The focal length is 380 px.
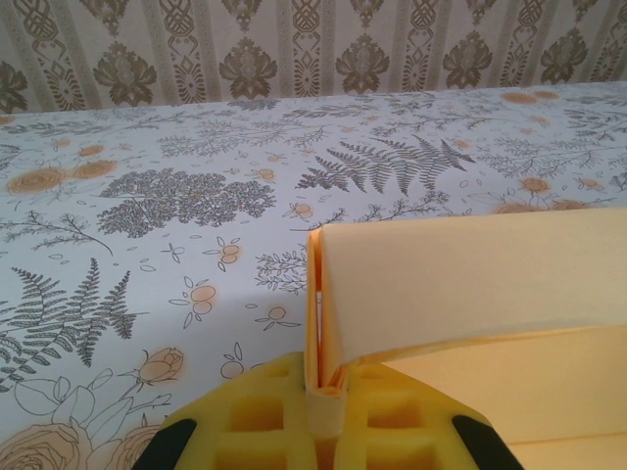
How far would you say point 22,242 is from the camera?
23.8 cm

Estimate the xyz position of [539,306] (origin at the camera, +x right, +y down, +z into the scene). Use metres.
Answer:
(0.039, 0.012, 0.066)

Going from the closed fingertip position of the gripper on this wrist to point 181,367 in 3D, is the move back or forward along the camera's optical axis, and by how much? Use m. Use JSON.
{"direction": "forward", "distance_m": 0.077}

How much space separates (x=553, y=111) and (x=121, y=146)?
0.452 meters

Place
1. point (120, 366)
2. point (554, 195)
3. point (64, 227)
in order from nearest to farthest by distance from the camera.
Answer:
point (120, 366) < point (64, 227) < point (554, 195)

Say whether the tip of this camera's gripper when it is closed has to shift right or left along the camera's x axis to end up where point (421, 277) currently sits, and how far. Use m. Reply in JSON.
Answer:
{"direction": "right", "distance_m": 0.018}

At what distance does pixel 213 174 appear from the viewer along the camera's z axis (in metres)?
0.306

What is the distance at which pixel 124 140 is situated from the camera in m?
0.355

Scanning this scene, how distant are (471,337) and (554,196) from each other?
273 mm

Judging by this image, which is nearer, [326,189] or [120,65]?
[326,189]

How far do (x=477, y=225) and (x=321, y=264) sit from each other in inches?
1.41

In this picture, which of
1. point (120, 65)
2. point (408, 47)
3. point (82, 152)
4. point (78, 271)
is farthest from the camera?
point (408, 47)

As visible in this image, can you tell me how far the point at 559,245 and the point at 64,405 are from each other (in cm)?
18.7

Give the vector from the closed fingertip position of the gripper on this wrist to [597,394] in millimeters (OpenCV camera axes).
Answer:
(98, 22, 41)

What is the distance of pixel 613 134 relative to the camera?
373 millimetres

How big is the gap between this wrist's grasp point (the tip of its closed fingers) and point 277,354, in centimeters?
8.7

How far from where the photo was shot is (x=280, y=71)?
1.528ft

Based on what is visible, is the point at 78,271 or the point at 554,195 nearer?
the point at 78,271

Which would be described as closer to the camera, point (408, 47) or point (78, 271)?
point (78, 271)

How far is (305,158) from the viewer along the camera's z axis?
0.328 m

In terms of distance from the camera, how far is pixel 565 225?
0.274 ft

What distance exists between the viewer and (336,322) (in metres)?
0.067

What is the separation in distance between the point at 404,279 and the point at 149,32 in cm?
46.2

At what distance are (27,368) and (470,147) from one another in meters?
0.353

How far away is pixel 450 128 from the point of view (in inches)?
14.94

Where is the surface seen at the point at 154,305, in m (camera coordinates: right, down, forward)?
(-0.085, 0.036, 0.199)

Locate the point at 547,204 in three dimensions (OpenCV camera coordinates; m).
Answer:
(0.167, -0.023, 0.275)
